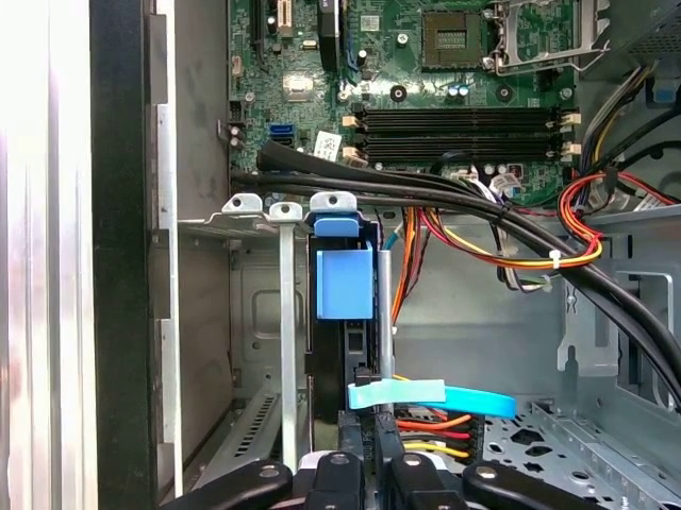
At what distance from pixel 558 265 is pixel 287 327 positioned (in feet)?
0.462

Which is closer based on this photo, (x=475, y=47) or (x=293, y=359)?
(x=293, y=359)

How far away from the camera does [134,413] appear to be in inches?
5.65

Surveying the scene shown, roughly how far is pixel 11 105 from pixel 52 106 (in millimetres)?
31

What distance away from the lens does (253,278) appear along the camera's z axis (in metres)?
0.315

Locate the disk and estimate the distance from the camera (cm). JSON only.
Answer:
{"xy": [346, 281], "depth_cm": 15.9}

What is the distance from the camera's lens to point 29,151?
317 mm

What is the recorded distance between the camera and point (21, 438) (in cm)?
32.2

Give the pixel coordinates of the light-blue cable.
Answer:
[431,398]

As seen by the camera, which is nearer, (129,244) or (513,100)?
(129,244)

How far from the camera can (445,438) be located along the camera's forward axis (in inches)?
6.60

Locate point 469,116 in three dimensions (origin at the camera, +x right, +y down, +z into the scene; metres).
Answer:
(0.090, -0.100, 0.293)

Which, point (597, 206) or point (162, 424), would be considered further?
point (597, 206)

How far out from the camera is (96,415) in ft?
0.470

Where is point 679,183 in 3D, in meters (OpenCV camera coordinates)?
(0.247, -0.055, 0.304)

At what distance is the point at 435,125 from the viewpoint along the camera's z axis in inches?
11.50

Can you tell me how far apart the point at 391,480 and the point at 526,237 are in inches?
6.63

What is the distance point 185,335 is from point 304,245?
98 millimetres

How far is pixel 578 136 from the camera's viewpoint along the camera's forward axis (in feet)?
0.969
